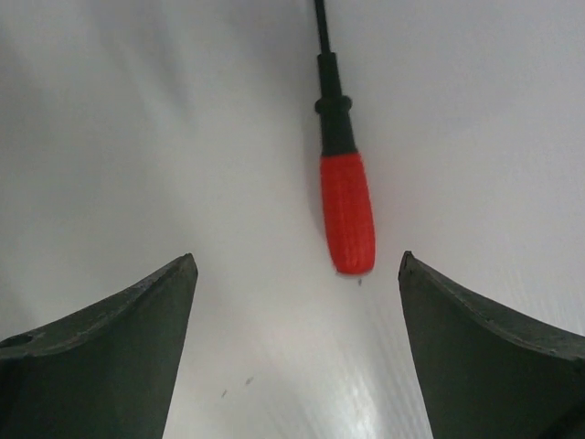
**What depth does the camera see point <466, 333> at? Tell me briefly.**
The camera sees point <466, 333> at a depth of 3.5 in.

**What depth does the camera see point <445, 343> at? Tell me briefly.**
The camera sees point <445, 343> at a depth of 4.0 in.

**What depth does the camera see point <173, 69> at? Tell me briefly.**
The camera sees point <173, 69> at a depth of 7.1 in.

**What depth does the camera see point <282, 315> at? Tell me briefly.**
The camera sees point <282, 315> at a depth of 8.5 in.

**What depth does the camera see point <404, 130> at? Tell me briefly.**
The camera sees point <404, 130> at a depth of 7.1 in.

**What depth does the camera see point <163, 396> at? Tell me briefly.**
The camera sees point <163, 396> at a depth of 4.5 in.

